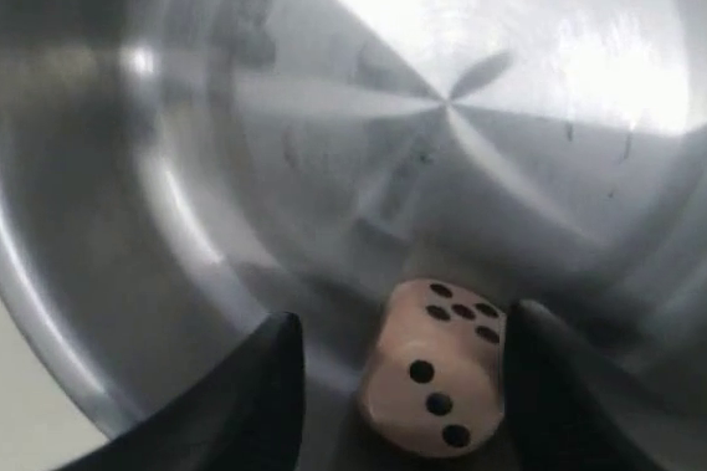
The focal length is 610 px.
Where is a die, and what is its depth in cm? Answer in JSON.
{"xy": [431, 389], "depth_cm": 12.2}
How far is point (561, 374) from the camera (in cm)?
8.7
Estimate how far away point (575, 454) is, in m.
0.080
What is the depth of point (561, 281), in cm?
14.9
